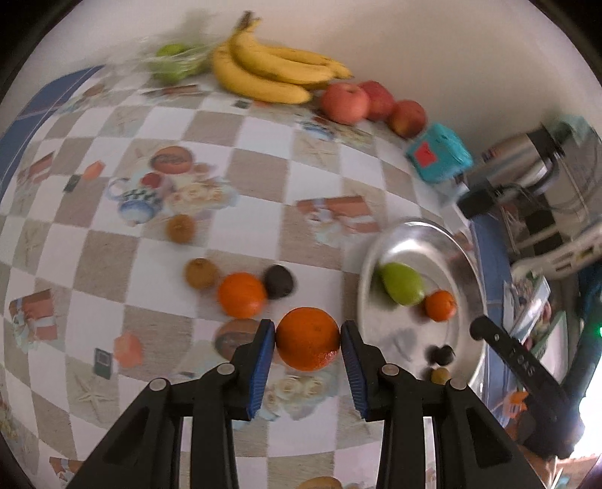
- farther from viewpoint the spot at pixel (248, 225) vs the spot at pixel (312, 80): the spot at pixel (312, 80)
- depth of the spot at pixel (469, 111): 13 inches
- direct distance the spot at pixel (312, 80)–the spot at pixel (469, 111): 15 inches
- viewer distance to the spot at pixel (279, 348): 5 inches
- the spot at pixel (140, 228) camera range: 7 inches
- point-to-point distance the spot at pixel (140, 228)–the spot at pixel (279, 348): 7 inches
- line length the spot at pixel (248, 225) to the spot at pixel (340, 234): 4 inches
